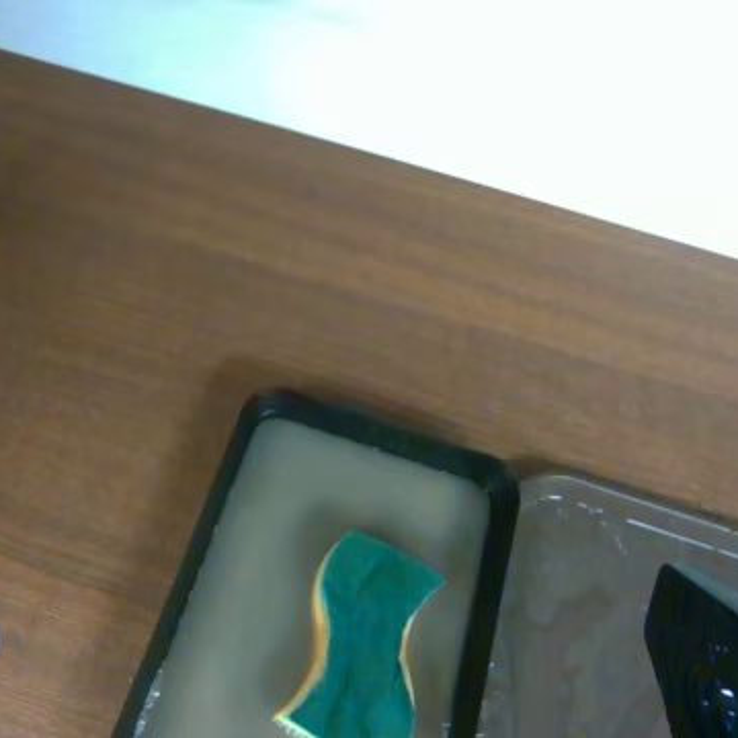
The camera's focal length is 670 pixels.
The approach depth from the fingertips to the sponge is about 17.9 centimetres.
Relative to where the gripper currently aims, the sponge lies 1.6 centimetres right and 25.7 centimetres down.
